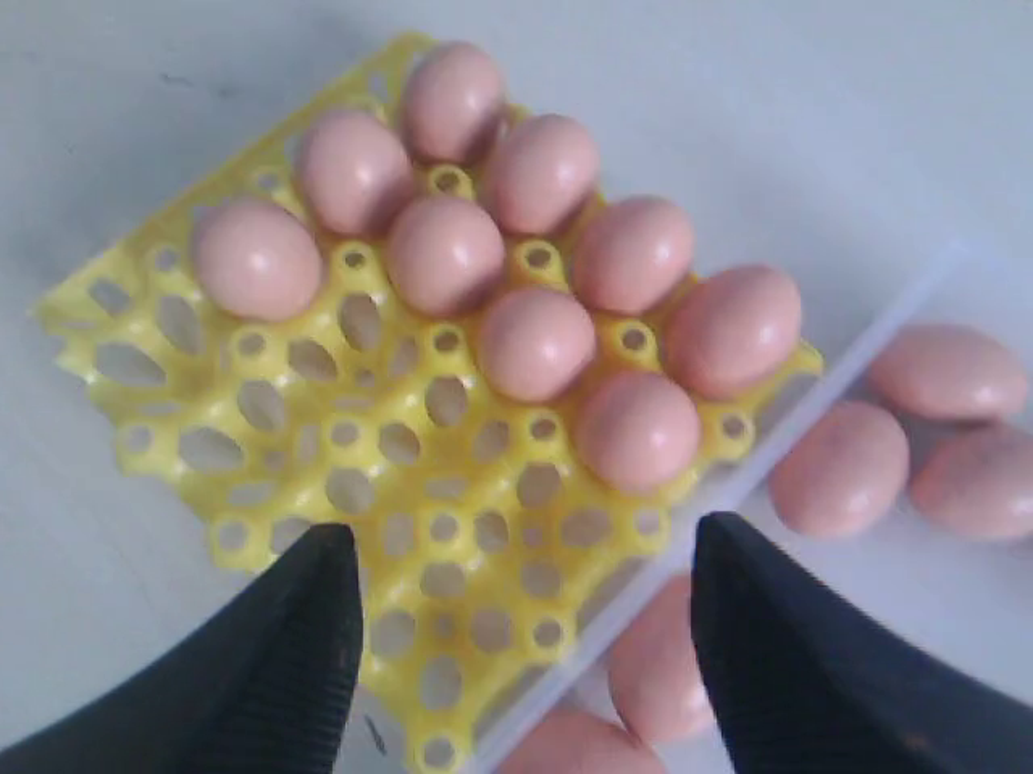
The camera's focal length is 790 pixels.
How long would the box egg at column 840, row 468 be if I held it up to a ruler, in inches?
2.1 in
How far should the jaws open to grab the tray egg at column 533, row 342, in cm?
3.7 cm
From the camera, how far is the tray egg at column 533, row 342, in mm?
262 mm
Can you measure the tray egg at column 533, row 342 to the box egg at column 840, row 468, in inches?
4.6 in
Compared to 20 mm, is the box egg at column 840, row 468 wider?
yes
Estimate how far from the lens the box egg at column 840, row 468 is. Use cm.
27.8 cm
